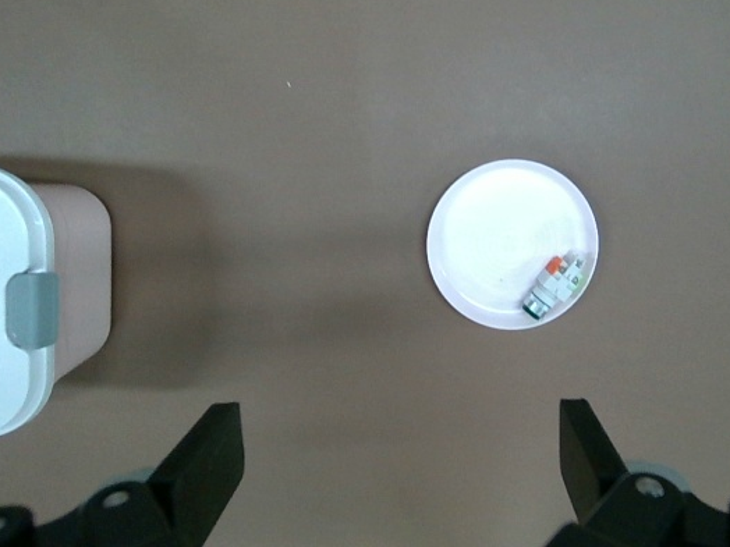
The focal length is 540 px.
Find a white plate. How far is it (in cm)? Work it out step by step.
Position in the image: (511, 213)
Endpoints: (426, 244), (598, 244)
Apparent size = 598 - 426 = 172 px
True size ~ 18.5 cm
Depth = focal length * true size / apparent size = 540 * 18.5 / 172 = 58.1 cm
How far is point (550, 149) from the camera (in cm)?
58.8
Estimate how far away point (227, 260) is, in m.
0.60
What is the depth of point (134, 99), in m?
0.59
